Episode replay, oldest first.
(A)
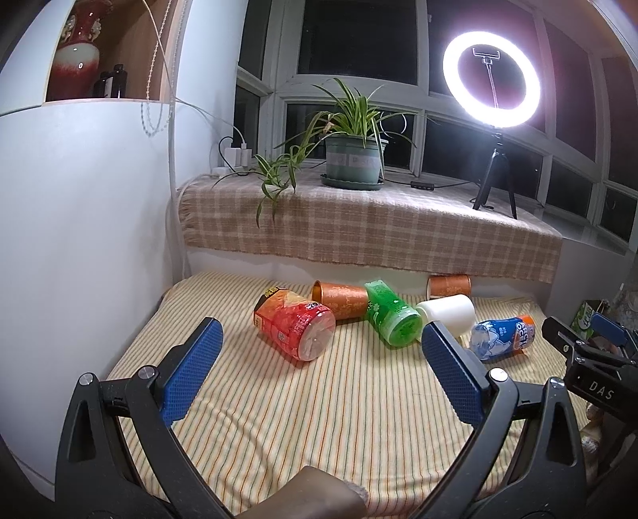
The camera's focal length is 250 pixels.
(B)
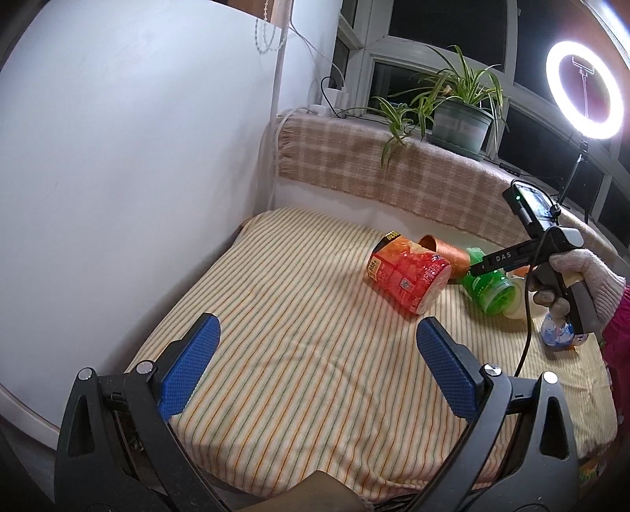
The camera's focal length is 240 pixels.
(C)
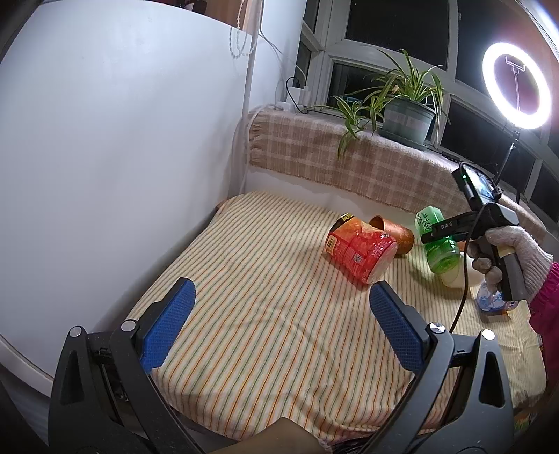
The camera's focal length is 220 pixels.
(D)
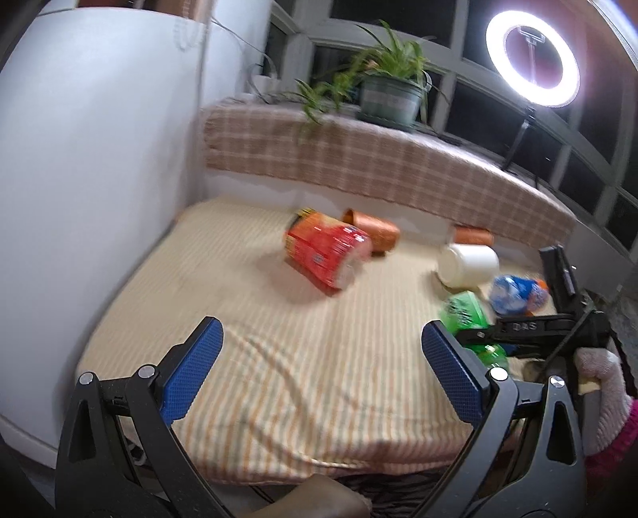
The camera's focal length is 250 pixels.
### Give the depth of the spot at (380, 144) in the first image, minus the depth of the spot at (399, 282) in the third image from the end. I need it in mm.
202 millimetres

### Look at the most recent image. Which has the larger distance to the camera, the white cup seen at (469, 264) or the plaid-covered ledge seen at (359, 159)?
the plaid-covered ledge

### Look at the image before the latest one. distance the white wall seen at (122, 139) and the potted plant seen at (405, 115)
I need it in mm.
573 millimetres

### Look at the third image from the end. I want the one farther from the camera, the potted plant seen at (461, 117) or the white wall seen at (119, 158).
the potted plant

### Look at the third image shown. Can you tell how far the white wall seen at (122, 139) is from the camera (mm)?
210 millimetres

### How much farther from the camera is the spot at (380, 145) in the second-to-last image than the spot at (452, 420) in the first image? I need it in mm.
165 millimetres

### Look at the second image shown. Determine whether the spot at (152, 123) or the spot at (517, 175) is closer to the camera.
the spot at (152, 123)

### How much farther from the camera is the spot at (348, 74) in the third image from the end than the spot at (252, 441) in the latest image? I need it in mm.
734 millimetres

